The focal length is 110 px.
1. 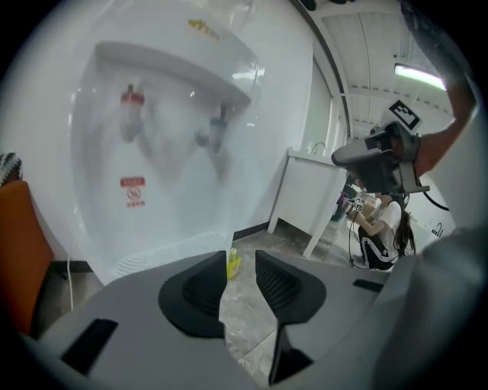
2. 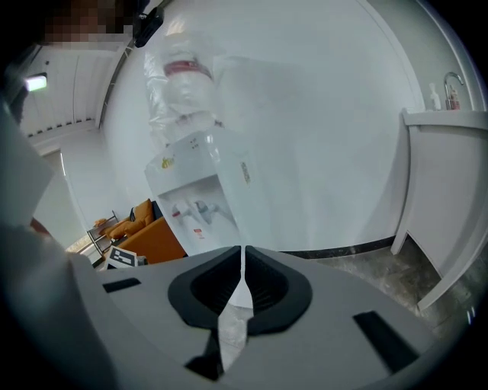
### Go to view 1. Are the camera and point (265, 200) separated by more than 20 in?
yes

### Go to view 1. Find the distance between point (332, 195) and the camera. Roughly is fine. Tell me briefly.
In camera coordinates, point (332, 195) has a depth of 27 in.

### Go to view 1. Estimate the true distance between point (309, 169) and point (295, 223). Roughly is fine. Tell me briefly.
From point (309, 169) to point (295, 223) it is 19 in.

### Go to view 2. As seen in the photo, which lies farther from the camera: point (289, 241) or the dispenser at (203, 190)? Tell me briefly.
Of point (289, 241) and the dispenser at (203, 190), the one sitting further away is point (289, 241).

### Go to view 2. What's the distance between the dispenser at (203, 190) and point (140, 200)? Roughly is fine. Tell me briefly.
The straight-line distance between the dispenser at (203, 190) and point (140, 200) is 63 in.

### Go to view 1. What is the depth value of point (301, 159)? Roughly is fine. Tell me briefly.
In camera coordinates, point (301, 159) has a depth of 32 in.

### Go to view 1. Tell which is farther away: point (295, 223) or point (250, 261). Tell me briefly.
Of point (295, 223) and point (250, 261), the one farther from the camera is point (295, 223).

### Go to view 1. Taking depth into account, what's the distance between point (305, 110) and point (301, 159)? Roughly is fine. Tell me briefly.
Point (301, 159) lies at a distance from point (305, 110) of about 20 in.

